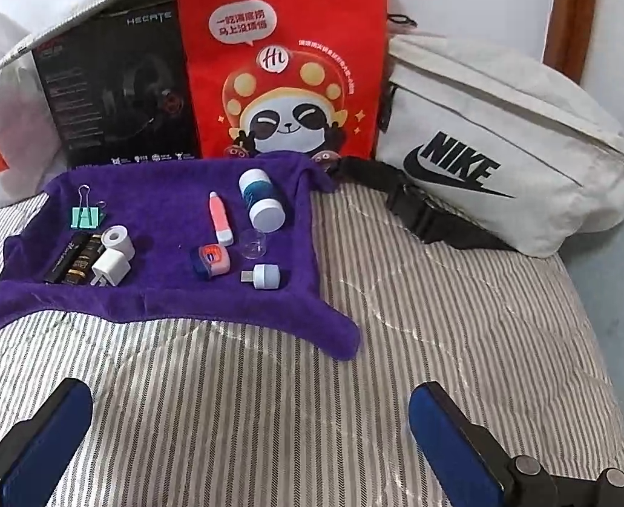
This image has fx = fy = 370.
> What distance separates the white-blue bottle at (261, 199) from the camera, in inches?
In camera coordinates, the white-blue bottle at (261, 199) has a depth of 15 inches.
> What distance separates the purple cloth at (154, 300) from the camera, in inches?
The depth of the purple cloth at (154, 300) is 12 inches.
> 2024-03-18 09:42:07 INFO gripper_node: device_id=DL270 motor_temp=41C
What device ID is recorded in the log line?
The recorded device ID is DL270.
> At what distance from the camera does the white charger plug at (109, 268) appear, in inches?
The distance from the camera to the white charger plug at (109, 268) is 13 inches.
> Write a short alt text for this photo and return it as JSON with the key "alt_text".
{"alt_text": "Small items on a purple cloth laid over a striped quilted surface, with bags and a black box behind and gripper jaws in the foreground"}
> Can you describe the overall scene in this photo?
A purple cloth holding several small objects, including a bottle, a binder clip and white plugs, lies on a striped, quilted surface. Behind it are a black box, a bright red bag with a cartoon on it and a pale bag with a black strap. Two dark gripper jaws reach in from the bottom corners.
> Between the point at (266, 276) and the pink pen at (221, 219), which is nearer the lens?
Looking at the pink pen at (221, 219) and the point at (266, 276), the camera sits closer to the point at (266, 276).
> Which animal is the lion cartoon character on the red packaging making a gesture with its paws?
It's a panda, not a lion.
